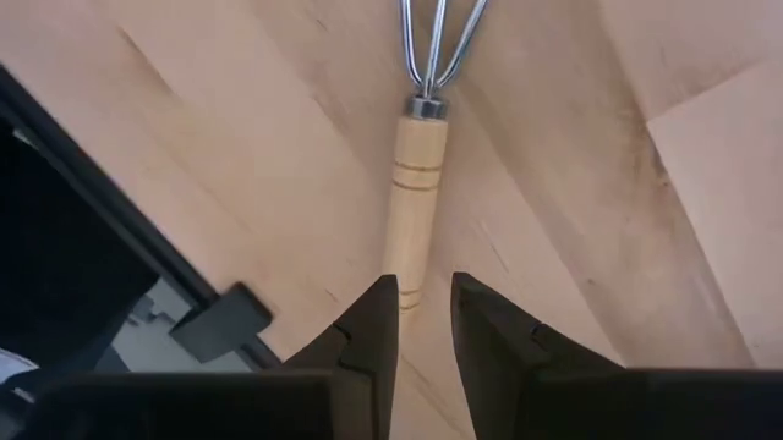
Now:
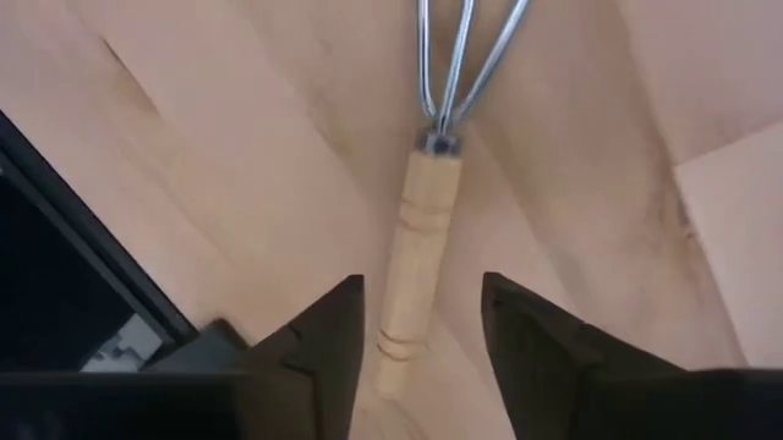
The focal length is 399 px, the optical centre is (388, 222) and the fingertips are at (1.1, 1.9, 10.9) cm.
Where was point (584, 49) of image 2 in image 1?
[553, 14]
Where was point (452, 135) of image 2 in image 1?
[437, 99]
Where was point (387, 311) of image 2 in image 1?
[387, 266]
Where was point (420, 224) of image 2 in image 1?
[412, 183]
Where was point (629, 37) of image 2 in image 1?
out of view
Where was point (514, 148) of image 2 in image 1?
[495, 109]
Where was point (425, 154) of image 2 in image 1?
[413, 118]
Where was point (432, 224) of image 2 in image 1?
[423, 183]
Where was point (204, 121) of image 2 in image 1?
[214, 99]
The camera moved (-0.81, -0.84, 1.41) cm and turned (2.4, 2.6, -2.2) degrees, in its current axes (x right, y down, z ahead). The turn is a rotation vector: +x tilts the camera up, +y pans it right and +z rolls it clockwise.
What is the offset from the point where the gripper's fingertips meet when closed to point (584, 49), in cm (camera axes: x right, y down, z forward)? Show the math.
Match in image 1: (553, 14)
Lens distortion: small
Without the rotation = (553, 14) rotated by (-2.4, -2.6, 2.2) degrees = (536, 44)
Parallax in x = 536 − 584 = -48 px
Pixels from centre = 536 − 388 = 148 px
Depth = (focal length × move right − pixels from centre × move ahead) / parallax = (399 × (-0.81) − 148 × 1.41) / (-48) = (-323.19 − 208.68) / (-48) = -531.87 / (-48) = 11.1 cm
Right of the camera = (x − centre x) × depth / focal length = (584 − 388) × 11.1 / 399 = 5.5 cm
Down from the camera = (y − centre y) × depth / focal length = (49 − 222) × 11.1 / 399 = -4.8 cm
From the fingertips = (right, down, depth) − fingertips = (5.5, -4.8, 11.1) − (1.1, 1.9, 10.9) = (4.4, -6.7, 0.2) cm
If I closed now, would that point be between the fingertips? no
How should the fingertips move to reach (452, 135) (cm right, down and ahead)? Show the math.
Match in image 1: (437, 99)
Lens distortion: small
Without the rotation = (437, 99) rotated by (-2.4, -2.6, 2.2) degrees = (423, 119)
Parallax in x = 423 − 452 = -29 px
Pixels from centre = 423 − 388 = 35 px
Depth = (focal length × move right − pixels from centre × move ahead) / parallax = (399 × (-0.81) − 35 × 1.41) / (-29) = (-323.19 − 49.35) / (-29) = -372.54 / (-29) = 12.8 cm
Right of the camera = (x − centre x) × depth / focal length = (452 − 388) × 12.8 / 399 = 2.1 cm
Down from the camera = (y − centre y) × depth / focal length = (135 − 222) × 12.8 / 399 = -2.8 cm
From the fingertips = (right, down, depth) − fingertips = (2.1, -2.8, 12.8) − (1.1, 1.9, 10.9) = (1.0, -4.7, 1.9) cm
If I closed now, would that point be between the fingertips? no
